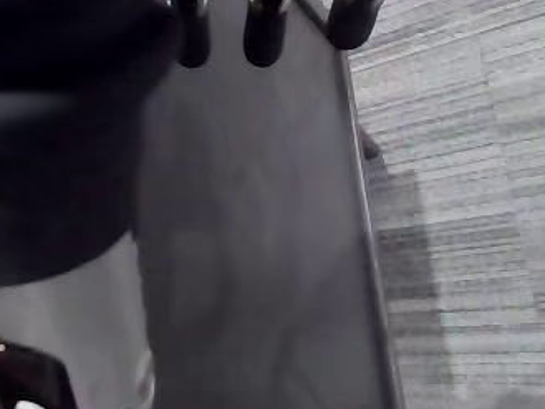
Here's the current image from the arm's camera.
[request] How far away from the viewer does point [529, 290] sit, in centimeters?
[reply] The depth is 61.1 centimeters.
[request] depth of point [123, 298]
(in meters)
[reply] I'd say 0.073 meters.
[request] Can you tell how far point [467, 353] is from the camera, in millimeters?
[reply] 624 millimeters, roughly.
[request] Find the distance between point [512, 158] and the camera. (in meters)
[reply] Looks like 0.638 meters.
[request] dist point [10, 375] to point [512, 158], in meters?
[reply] About 0.655 meters apart.
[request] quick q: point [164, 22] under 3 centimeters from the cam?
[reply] No
